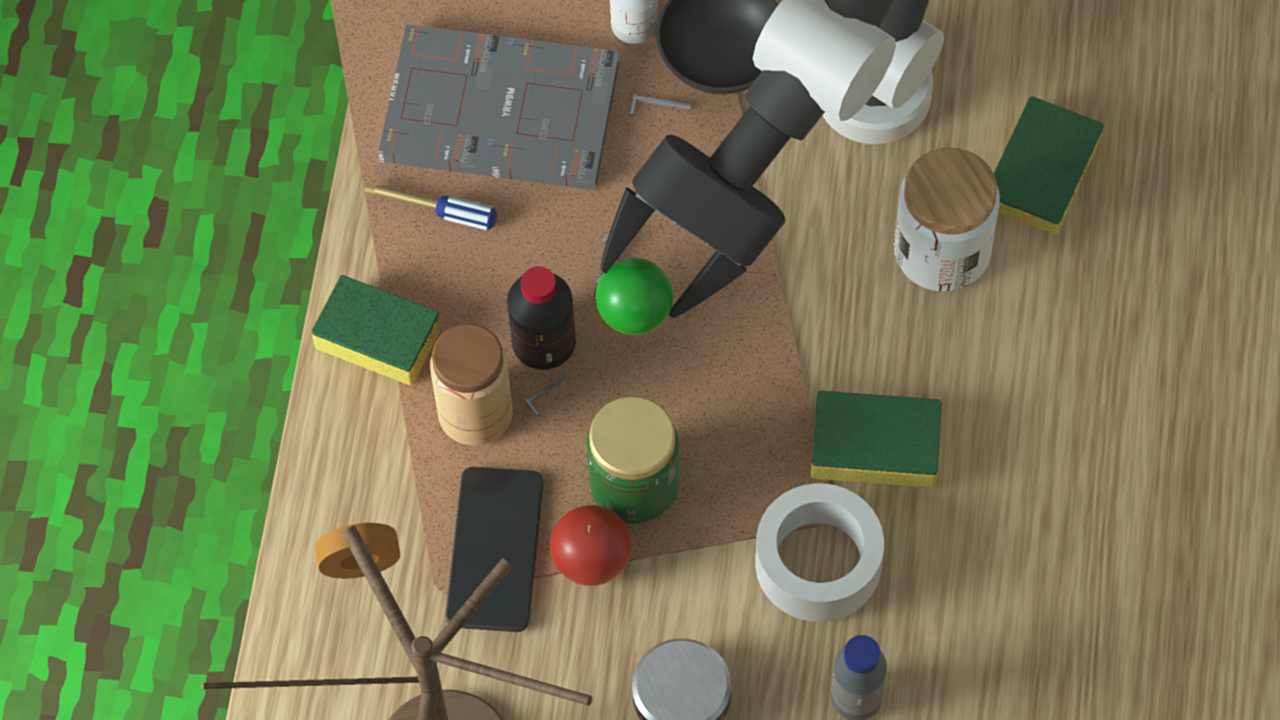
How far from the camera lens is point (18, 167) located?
414.1 centimetres

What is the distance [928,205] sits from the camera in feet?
9.831

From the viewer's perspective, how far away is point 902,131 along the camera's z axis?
3.151 meters

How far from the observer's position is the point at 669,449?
291.2 cm

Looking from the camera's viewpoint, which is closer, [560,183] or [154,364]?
[560,183]

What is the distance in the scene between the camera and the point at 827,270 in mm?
3109

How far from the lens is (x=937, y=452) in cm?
298.8

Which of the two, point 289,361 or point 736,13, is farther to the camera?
point 289,361

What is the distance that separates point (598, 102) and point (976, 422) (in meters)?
0.468

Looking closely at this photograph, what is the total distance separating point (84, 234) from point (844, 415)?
1402mm

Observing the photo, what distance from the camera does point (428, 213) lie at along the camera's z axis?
3.138 meters

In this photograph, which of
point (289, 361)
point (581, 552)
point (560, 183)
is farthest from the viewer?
point (289, 361)

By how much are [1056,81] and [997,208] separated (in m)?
0.229

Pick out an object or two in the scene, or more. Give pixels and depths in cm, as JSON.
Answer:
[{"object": "bottle", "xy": [859, 678], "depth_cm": 284.3}, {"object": "bowl", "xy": [713, 42], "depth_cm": 320.7}]

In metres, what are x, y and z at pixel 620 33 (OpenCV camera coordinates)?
(-0.018, -0.308, 3.204)

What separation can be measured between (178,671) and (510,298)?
3.389ft

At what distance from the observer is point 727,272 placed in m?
2.913

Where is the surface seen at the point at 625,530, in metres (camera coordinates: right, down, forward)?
(-0.013, 0.148, 2.946)
